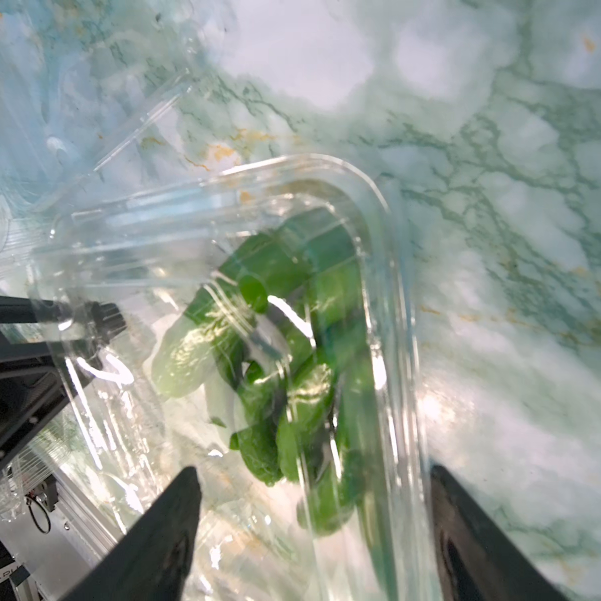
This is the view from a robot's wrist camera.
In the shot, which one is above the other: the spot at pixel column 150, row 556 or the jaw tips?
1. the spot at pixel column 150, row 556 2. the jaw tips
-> 2
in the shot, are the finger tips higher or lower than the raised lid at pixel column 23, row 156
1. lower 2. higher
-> 1
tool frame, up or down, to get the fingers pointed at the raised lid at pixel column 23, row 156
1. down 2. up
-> 2
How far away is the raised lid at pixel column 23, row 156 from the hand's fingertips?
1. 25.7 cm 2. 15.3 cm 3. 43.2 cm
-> 1
